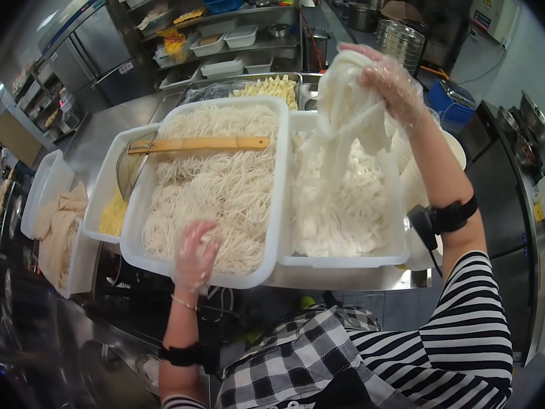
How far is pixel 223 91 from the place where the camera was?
2.937ft

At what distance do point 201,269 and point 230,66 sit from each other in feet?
6.389

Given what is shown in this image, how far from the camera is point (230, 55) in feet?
5.171

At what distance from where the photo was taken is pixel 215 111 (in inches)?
23.33

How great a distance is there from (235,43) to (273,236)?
6.189 ft

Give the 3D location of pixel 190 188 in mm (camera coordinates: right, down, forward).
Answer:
(-208, -40, 502)

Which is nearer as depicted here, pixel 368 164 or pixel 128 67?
pixel 368 164

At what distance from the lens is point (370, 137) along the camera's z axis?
0.272 m

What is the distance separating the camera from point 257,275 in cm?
40.0

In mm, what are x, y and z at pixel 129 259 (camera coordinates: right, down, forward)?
(-358, 137, 423)

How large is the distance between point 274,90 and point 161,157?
55.3cm

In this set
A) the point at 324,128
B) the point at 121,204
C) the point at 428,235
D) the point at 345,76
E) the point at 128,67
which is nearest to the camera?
the point at 345,76

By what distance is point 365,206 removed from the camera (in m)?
0.505

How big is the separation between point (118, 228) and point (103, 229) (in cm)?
9.7

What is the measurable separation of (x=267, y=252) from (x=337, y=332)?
222mm

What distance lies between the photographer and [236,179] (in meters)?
0.478

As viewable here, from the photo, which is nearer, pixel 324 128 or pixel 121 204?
pixel 324 128

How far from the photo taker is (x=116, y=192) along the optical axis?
62.2 cm

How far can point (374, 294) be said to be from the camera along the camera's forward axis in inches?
48.63

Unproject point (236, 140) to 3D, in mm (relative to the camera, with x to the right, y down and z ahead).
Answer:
(-90, -157, 499)

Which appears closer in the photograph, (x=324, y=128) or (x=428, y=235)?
(x=428, y=235)

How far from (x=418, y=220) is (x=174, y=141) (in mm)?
571

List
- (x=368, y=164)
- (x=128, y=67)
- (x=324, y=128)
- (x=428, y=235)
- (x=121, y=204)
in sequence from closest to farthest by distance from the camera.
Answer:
(x=428, y=235) → (x=324, y=128) → (x=368, y=164) → (x=121, y=204) → (x=128, y=67)
